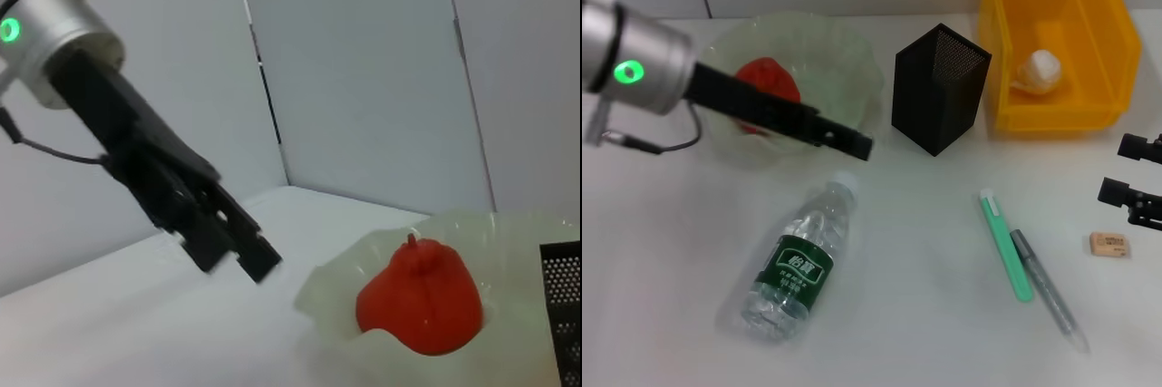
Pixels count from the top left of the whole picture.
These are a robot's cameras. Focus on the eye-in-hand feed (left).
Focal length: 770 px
Q: need width of the orange at (x=421, y=296)
Report lengths in metres. Roughly is fine.
A: 0.08 m
Q: what depth is the orange at (x=421, y=296) at
Report lengths in metres. Roughly is fine.
A: 0.53 m
Q: how far between the plate at (x=322, y=291) and the orange at (x=421, y=296)
Report lengths in metres. Roughly is fine.
A: 0.08 m
